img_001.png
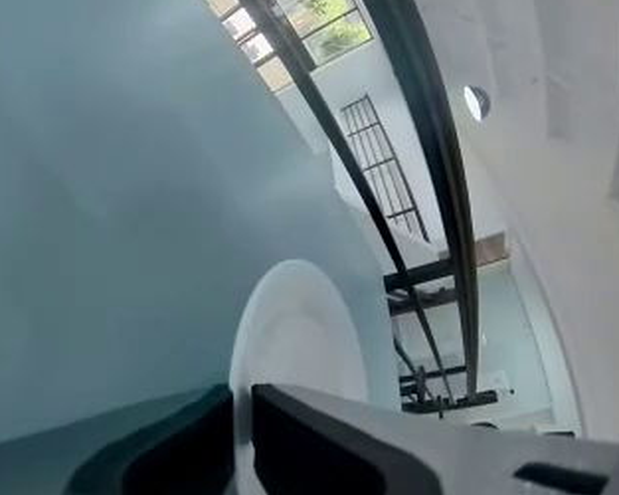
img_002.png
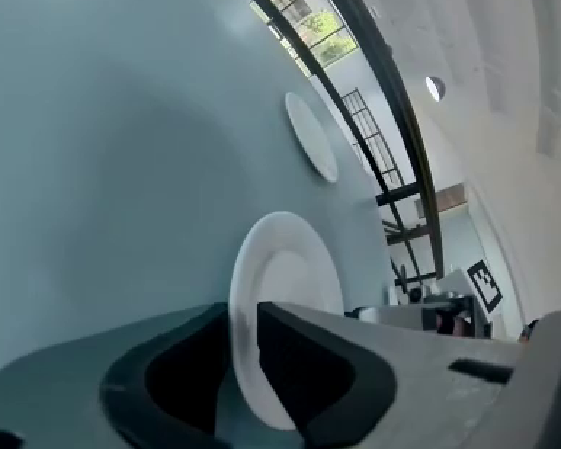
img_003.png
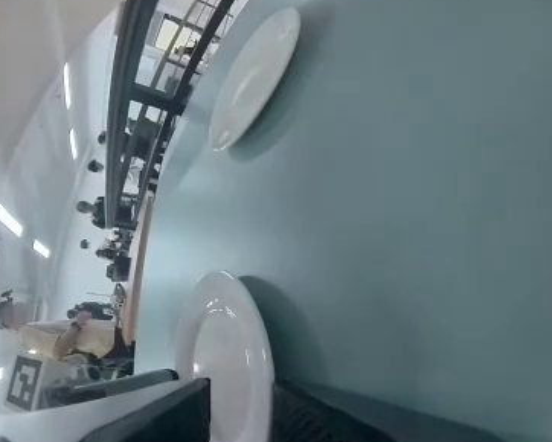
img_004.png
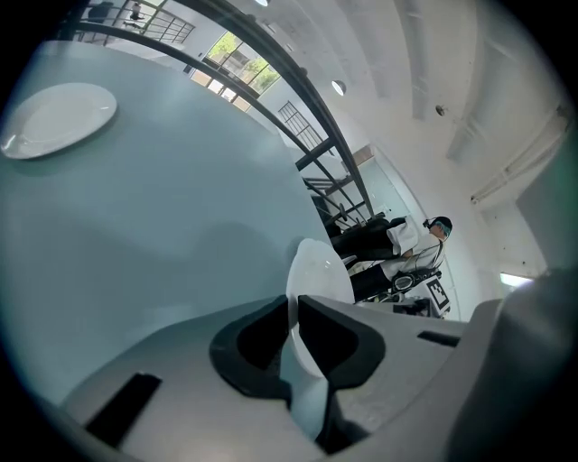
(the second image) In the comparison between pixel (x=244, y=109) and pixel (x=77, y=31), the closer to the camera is pixel (x=77, y=31).
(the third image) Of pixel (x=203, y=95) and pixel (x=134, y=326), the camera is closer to pixel (x=203, y=95).
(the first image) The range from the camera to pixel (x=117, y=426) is 3.6 in.
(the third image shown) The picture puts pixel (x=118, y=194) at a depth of 54.2 in.
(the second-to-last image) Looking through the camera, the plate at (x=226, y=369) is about 5.0 in away.
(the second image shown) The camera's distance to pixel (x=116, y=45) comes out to 3.5 in.
